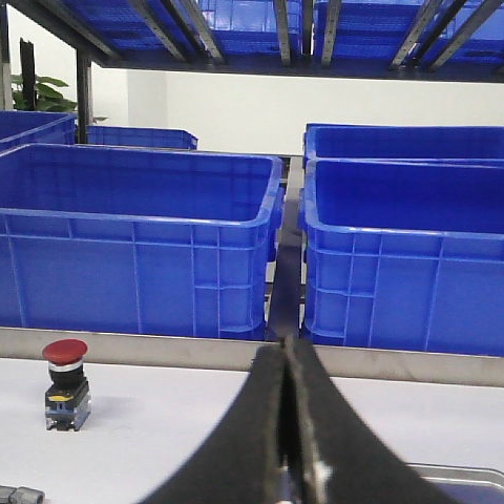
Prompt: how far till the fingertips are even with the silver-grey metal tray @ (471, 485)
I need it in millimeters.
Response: 228 millimeters along the approach axis.

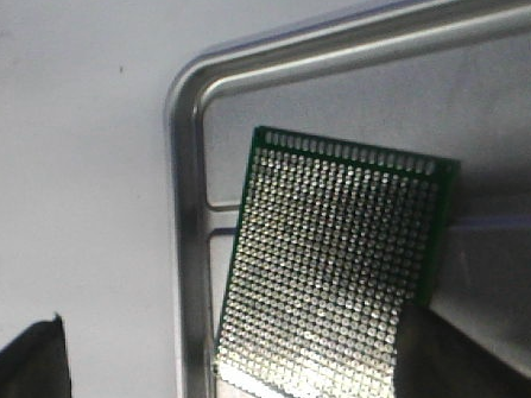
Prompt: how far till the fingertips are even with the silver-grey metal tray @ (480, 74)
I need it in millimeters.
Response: 46 millimeters along the approach axis.

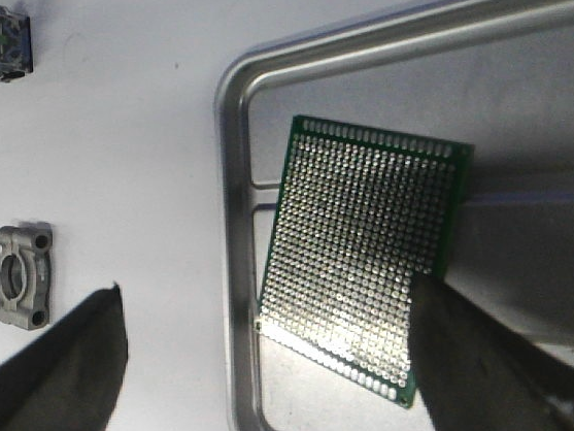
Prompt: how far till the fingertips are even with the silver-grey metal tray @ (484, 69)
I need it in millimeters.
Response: 46 millimeters along the approach axis.

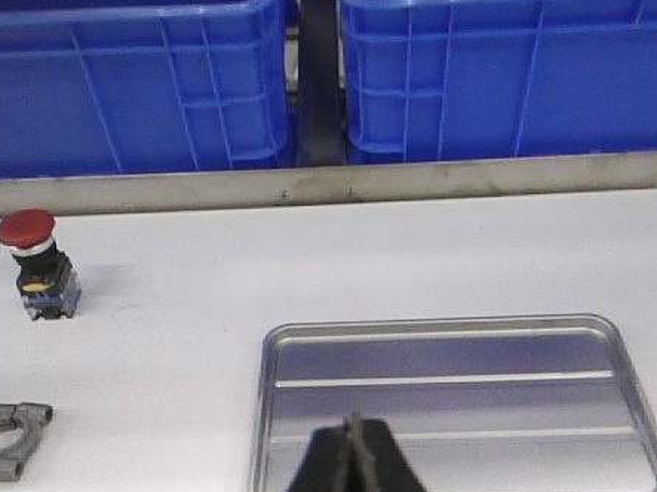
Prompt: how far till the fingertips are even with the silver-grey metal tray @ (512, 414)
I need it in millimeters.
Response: 290 millimeters along the approach axis.

